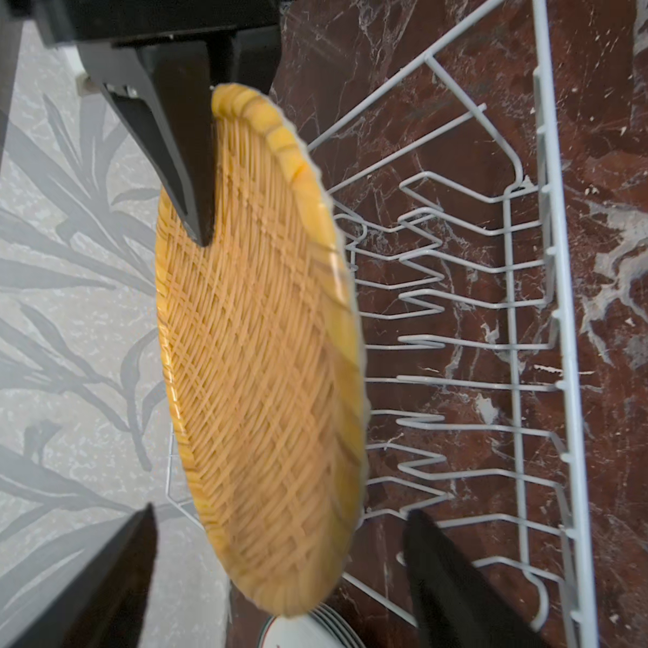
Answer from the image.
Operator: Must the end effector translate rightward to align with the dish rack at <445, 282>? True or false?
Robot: True
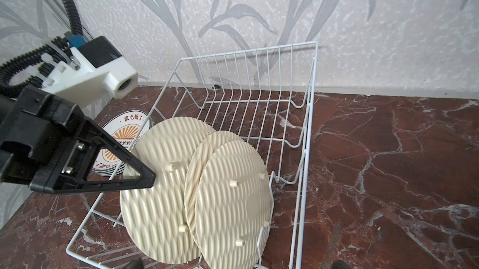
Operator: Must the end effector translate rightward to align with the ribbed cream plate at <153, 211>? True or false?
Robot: False
